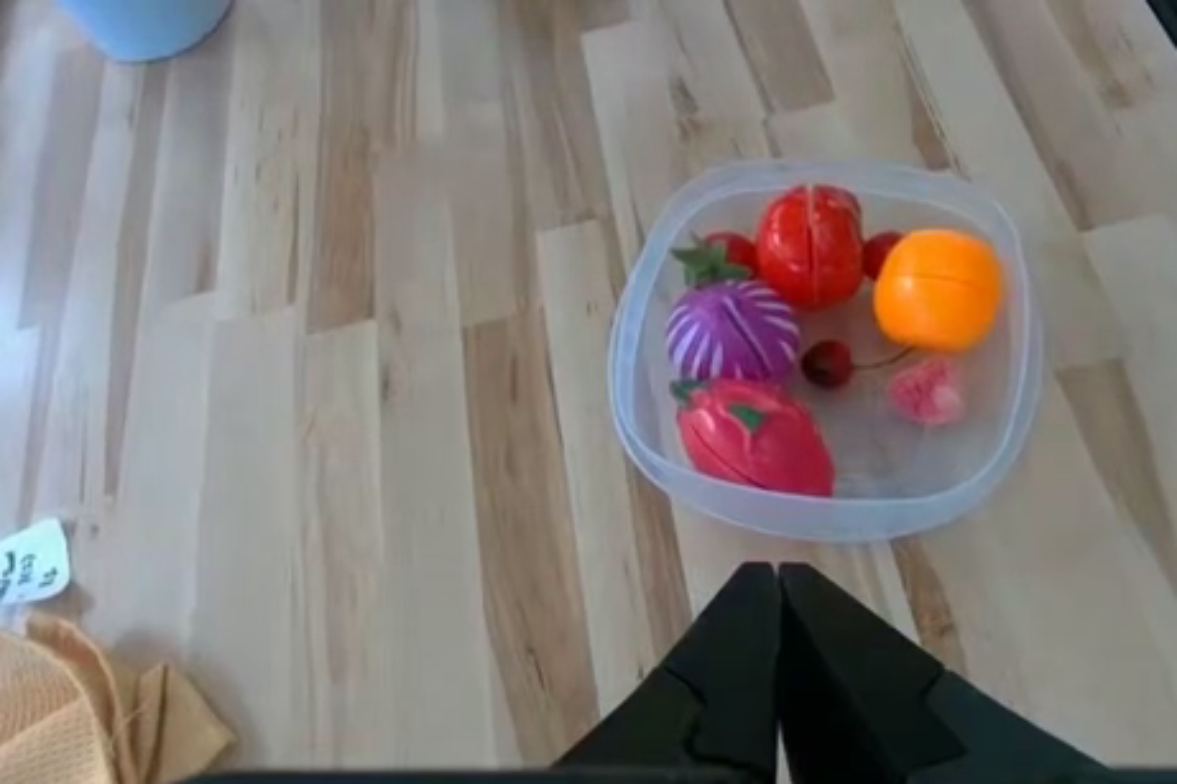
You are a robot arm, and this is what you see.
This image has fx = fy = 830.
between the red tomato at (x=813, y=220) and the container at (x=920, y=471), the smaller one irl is the red tomato.
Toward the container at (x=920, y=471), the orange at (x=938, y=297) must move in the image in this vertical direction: down.
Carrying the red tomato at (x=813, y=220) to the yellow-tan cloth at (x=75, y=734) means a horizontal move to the left in the frame.
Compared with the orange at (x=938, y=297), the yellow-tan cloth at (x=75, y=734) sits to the left in the photo.
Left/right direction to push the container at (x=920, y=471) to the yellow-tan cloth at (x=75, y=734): left.
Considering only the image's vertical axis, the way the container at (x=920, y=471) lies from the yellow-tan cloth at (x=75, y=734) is up.
